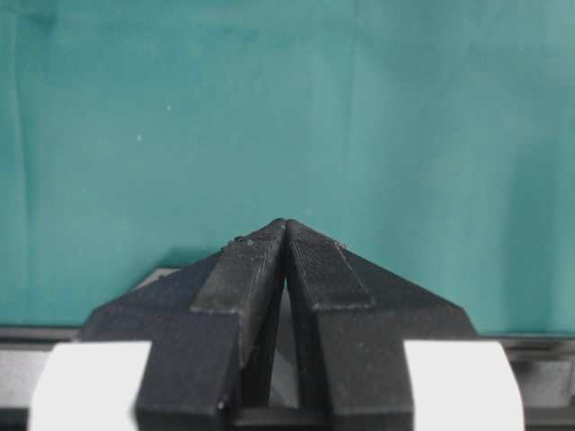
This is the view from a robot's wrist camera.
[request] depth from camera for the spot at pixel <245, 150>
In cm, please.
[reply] 44.1 centimetres
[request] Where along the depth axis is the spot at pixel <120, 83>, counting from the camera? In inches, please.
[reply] 16.8 inches
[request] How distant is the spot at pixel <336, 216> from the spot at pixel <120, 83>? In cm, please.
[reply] 19.4 centimetres
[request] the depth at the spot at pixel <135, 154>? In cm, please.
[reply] 43.7 centimetres
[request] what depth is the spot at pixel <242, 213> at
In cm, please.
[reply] 45.0 centimetres
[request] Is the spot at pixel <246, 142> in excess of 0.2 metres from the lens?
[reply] yes
